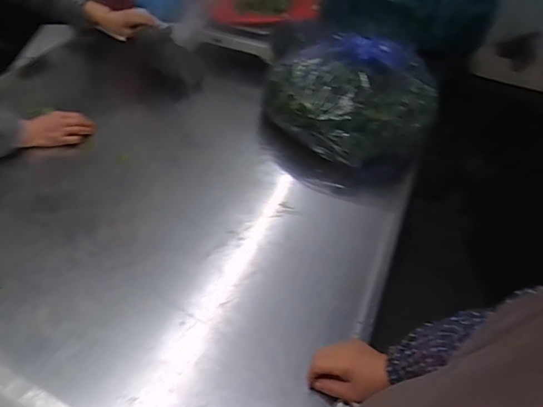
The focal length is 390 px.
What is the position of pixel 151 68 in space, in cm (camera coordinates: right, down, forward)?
(-35.0, -39.4, 112.8)

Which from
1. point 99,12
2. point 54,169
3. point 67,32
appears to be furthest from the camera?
point 67,32

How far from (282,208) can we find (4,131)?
2.052 feet

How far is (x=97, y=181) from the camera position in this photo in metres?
0.865

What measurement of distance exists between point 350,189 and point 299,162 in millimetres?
160

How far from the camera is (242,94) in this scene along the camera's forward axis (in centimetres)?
119.5

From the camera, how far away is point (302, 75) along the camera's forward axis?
89.8 centimetres

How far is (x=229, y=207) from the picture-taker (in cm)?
79.9

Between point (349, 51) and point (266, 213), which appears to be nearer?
point (266, 213)

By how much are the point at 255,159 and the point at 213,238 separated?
0.251 metres

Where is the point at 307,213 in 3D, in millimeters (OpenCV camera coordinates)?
(79, 21, 851)

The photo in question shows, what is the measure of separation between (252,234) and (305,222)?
0.129 meters

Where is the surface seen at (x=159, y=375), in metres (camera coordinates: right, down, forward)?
(-0.165, 0.255, 0.572)

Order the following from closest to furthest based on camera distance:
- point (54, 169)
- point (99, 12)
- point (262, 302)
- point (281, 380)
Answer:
point (281, 380)
point (262, 302)
point (54, 169)
point (99, 12)

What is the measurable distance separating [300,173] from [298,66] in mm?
282

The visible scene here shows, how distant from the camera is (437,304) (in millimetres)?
1914

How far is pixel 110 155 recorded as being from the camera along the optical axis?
0.932 meters

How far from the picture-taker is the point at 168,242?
0.728m

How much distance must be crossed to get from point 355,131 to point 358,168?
0.330ft

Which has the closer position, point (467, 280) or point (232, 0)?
point (232, 0)

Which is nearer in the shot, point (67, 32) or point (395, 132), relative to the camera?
point (395, 132)

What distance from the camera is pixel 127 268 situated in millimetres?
692

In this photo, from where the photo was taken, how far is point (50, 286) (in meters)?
0.673
